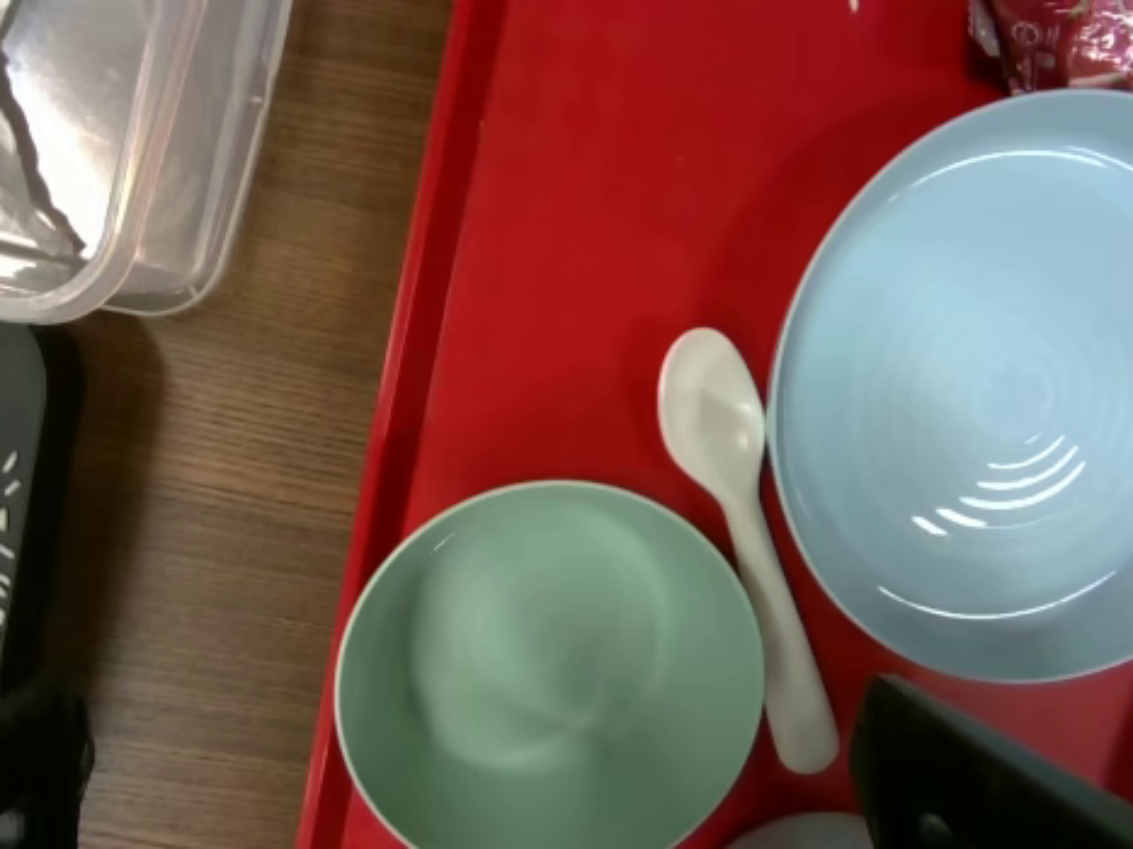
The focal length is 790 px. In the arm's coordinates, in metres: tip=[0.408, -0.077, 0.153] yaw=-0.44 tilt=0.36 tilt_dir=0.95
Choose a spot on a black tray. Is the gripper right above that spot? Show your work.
Black tray: at (8, 389)
Spot straight below the gripper: (444, 520)
Offset right in the picture: about -0.133 m
Offset up in the picture: about 0.034 m
Picture right, in the arm's axes = (cos(yaw), sin(yaw)) = (cos(-0.44), sin(-0.44)) = (0.905, -0.426)
Picture up, in the arm's axes = (-sin(yaw), cos(yaw)) = (0.426, 0.905)
Move = offset right * picture right + offset up * picture up = -0.133 * (0.905, -0.426) + 0.034 * (0.426, 0.905) = (-0.106, 0.087) m
Target = tip + move = (0.408, -0.077) + (-0.106, 0.087) = (0.302, 0.010) m
Length of the move = sqrt((-0.106)^2 + 0.087^2) = 0.137 m
Lined up (within 0.02 m)? 0.137 >= 0.02, so no
